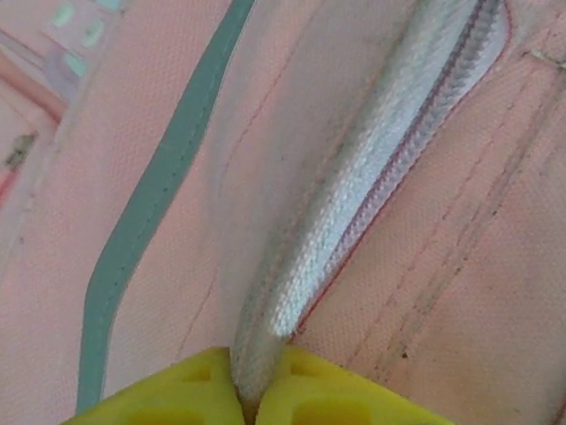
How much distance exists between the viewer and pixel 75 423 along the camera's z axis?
66 millimetres

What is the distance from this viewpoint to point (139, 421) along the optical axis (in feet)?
0.227

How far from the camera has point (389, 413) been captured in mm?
70

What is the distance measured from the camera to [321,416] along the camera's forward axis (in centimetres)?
7.4

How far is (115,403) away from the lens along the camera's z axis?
7.1 centimetres

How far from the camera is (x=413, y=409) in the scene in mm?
72

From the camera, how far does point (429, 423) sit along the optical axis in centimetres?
6.8
